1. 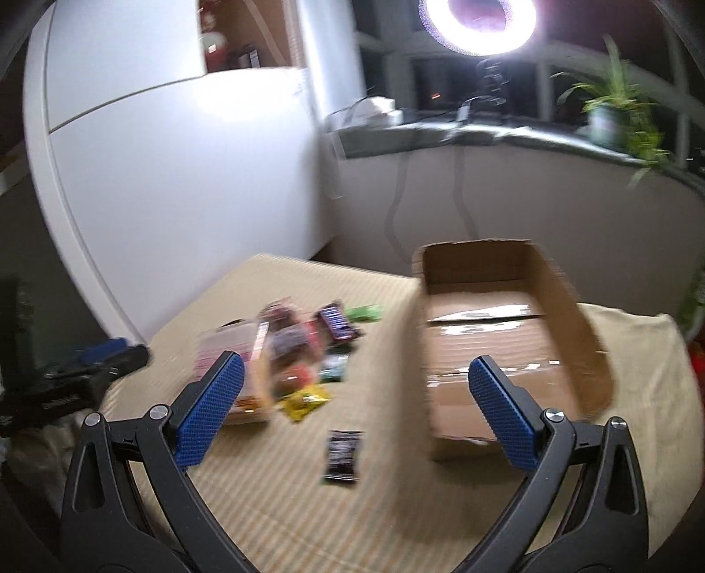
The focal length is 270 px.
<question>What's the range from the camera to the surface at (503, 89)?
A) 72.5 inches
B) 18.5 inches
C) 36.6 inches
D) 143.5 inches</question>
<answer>B</answer>
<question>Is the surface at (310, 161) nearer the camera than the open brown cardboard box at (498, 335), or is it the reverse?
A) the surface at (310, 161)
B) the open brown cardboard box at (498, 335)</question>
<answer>B</answer>
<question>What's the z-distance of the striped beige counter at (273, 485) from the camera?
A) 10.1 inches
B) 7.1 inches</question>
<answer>B</answer>
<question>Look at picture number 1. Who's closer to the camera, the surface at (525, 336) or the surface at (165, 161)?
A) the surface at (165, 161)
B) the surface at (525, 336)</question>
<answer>B</answer>
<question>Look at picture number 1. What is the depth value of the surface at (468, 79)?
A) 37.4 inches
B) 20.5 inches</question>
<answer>A</answer>
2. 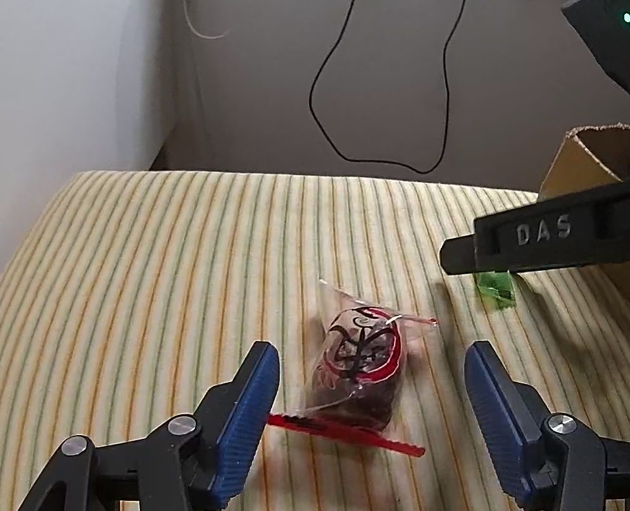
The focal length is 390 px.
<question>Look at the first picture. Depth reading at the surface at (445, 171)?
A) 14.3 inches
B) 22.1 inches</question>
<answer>B</answer>
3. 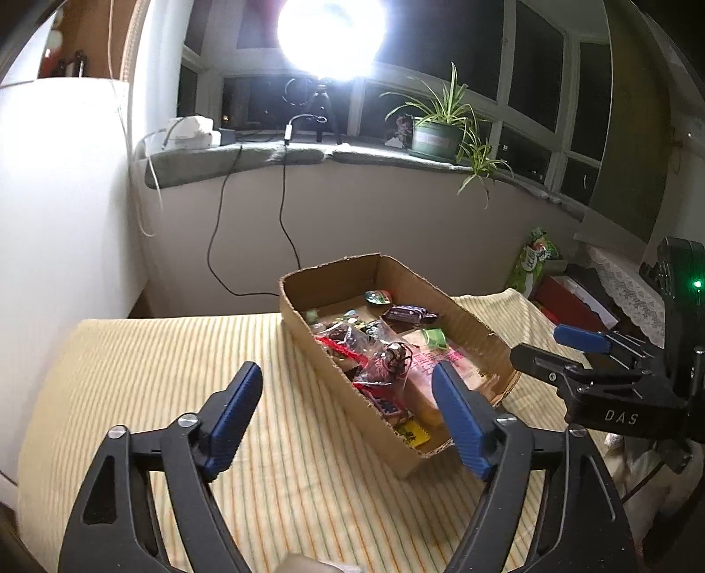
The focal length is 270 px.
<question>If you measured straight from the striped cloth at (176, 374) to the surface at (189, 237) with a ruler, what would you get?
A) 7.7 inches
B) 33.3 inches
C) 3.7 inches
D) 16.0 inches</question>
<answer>D</answer>
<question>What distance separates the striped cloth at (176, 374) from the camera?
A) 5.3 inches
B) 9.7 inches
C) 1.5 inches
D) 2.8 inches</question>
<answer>B</answer>
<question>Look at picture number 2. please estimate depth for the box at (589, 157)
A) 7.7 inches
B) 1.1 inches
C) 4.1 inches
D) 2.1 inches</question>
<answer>A</answer>
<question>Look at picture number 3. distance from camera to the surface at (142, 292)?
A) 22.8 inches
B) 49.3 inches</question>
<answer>A</answer>
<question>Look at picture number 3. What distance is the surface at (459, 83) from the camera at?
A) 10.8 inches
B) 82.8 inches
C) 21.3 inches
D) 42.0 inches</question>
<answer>D</answer>
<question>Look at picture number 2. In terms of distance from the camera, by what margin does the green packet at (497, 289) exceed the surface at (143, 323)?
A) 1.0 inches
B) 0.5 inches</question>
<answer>A</answer>
